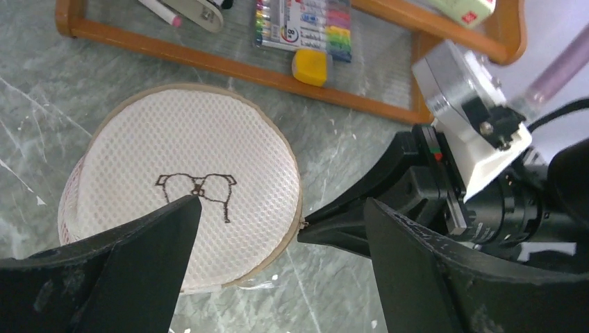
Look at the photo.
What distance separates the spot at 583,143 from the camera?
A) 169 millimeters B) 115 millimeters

A

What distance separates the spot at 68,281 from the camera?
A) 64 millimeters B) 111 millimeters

A

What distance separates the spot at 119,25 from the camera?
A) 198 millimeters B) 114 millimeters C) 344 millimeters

C

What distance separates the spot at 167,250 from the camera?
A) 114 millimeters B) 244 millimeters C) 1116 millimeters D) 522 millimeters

A

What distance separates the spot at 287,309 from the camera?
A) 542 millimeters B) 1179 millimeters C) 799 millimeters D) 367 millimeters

D

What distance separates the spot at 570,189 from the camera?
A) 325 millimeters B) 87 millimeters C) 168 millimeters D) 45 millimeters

C

